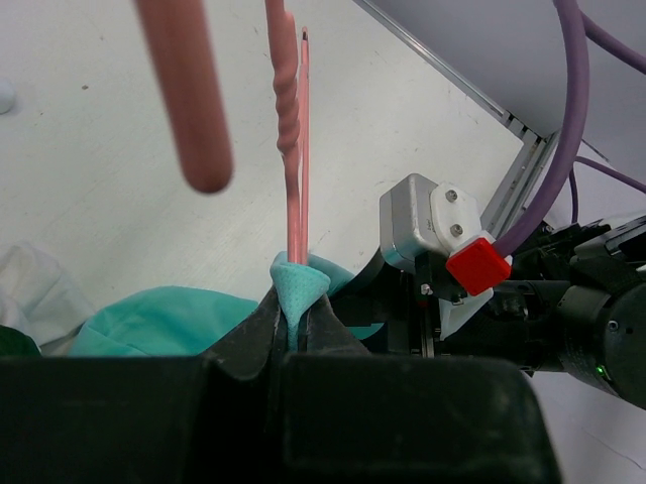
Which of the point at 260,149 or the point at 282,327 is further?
the point at 260,149

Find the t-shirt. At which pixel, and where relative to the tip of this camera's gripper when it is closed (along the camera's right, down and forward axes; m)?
(303, 287), offset (0.002, -0.005, -0.036)

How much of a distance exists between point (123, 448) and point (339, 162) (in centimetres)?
50.8

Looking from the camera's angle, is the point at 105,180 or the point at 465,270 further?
the point at 105,180

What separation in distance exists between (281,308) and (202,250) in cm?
34.7

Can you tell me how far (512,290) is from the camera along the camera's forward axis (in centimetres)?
23.0

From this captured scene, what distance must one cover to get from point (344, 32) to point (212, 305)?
0.445 m

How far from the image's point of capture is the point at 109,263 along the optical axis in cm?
41.0

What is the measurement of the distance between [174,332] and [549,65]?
0.640m

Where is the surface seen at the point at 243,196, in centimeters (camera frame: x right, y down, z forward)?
(-8.5, -5.9, 47.2)

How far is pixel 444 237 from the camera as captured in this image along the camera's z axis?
0.553 feet

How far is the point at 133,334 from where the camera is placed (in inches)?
15.49

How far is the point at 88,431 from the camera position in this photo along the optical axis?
0.101ft

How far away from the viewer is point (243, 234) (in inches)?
18.05

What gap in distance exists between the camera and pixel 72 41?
467mm

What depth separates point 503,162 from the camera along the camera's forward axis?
60.0cm

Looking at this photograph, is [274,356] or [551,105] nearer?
[274,356]

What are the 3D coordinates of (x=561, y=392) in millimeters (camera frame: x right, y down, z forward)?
(327, 195, 520)

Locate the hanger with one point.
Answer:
[300, 151]
